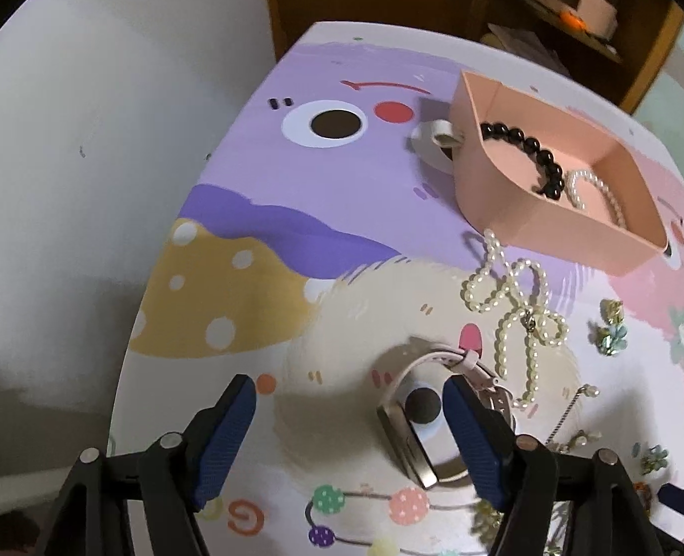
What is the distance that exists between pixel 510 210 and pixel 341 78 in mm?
210

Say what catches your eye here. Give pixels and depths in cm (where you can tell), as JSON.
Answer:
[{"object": "pearl bow", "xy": [517, 306], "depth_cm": 15.6}, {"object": "pink tray", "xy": [537, 216], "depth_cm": 14.2}, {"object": "black bead bracelet", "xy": [522, 146]}, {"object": "pale pink watch", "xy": [417, 426]}, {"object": "pearl strand", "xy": [596, 196]}]

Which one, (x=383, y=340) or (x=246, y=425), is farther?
(x=383, y=340)

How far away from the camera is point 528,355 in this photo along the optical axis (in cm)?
14.4

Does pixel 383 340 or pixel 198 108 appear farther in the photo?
pixel 198 108

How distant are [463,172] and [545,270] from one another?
0.08 metres

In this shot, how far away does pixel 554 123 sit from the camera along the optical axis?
0.20 metres

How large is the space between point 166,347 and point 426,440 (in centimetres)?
14.4

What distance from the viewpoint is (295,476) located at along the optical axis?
4.74 inches

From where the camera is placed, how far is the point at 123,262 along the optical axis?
0.64 m

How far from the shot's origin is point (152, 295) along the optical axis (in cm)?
15.9

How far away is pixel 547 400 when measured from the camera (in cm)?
13.2

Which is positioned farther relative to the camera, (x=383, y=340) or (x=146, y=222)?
(x=146, y=222)

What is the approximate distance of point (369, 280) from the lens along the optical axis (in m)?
0.16

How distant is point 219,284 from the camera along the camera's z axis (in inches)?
6.40

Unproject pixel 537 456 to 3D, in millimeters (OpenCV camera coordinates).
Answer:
(52, 46, 59)

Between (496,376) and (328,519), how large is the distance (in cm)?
10.6

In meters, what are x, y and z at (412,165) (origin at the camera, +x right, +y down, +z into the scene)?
(0.049, -0.078, 0.200)
